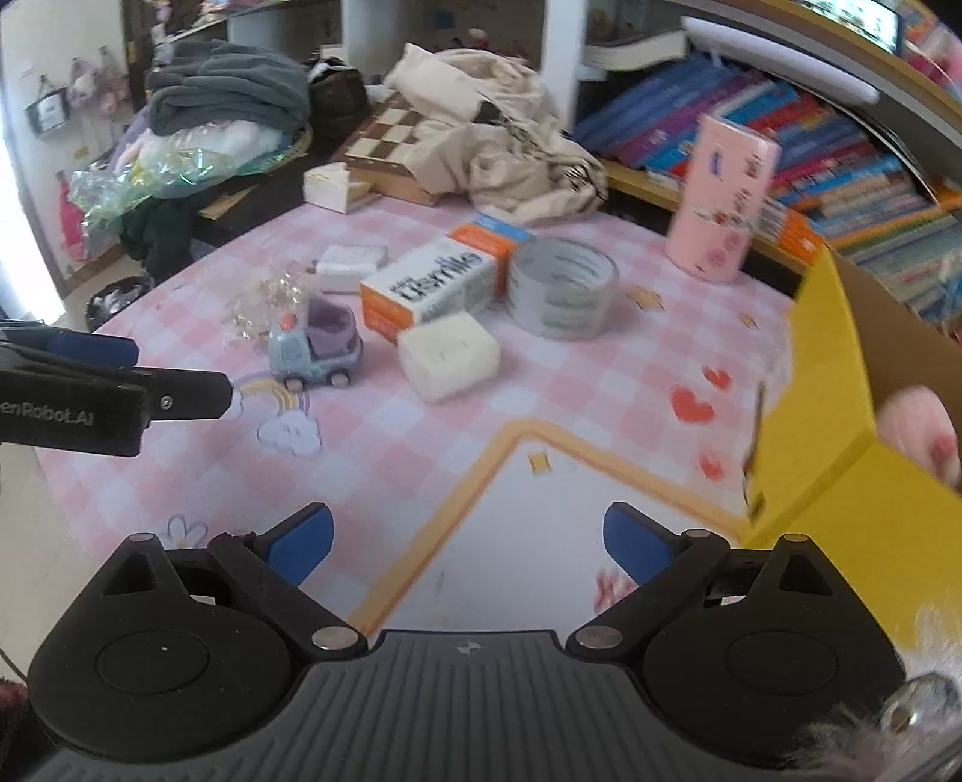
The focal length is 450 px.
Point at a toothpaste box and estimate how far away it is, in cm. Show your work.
Location: (445, 275)
Edge pixels: (363, 310), (498, 260)
Size in pixels = sqrt((498 - 363)^2 + (310 - 260)^2) = 144 px
Real size: about 10.5 cm
Depth = focal length * real size / size in pixels = 450 * 10.5 / 144 = 32.8 cm
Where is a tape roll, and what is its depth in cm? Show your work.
Location: (566, 308)
Edge pixels: (509, 281), (614, 297)
Size in pixels = sqrt((614 - 509)^2 + (297 - 281)^2) = 106 px
Real size: about 7.8 cm
Depth = focal length * real size / size in pixels = 450 * 7.8 / 106 = 33.1 cm
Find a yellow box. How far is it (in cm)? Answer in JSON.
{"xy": [833, 500], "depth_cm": 14.3}
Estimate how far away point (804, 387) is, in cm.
21.1
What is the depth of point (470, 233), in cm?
34.8
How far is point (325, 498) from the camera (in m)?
0.230
